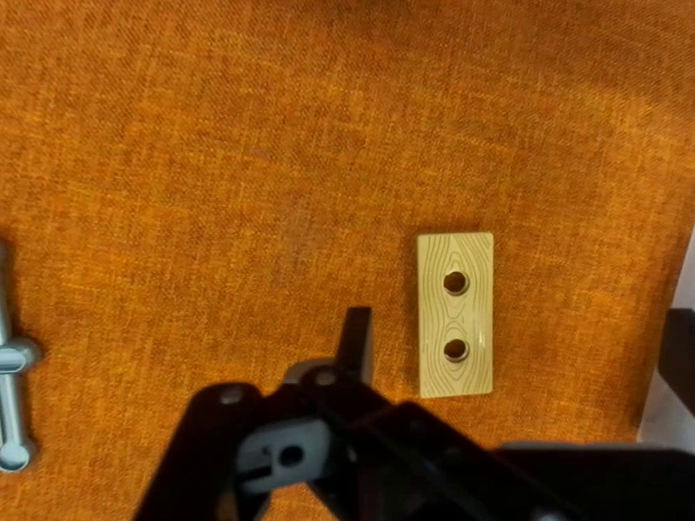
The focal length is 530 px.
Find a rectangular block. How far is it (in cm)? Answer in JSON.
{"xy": [455, 254], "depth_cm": 27.7}
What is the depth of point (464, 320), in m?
0.28
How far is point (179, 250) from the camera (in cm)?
26.1
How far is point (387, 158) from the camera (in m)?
0.27
